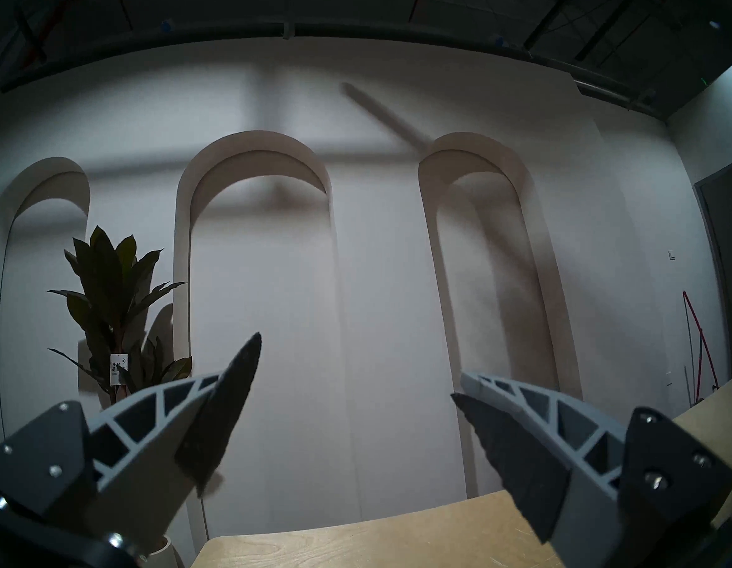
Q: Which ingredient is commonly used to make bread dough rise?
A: Yeast
Q: For this image, determine the depth of the wooden table near <371, 559>. Use m.
A: Approximately 0.29 metres
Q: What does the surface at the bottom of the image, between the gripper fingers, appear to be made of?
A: It appears to be made of light-coloured wood.
Q: Is the spot at pixel <229, 178> farther from the camera than the spot at pixel <154, 347>?
A: Yes
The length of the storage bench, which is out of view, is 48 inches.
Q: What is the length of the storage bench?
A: The storage bench is 48 inches long.
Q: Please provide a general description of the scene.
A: Two gripper fingers extend into the view from the lower left and lower right, above a pale tabletop. Behind them stands a white wall with arched recesses, beneath a dark ceiling. A leafy plant is positioned on the left side.
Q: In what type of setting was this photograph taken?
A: An indoor room
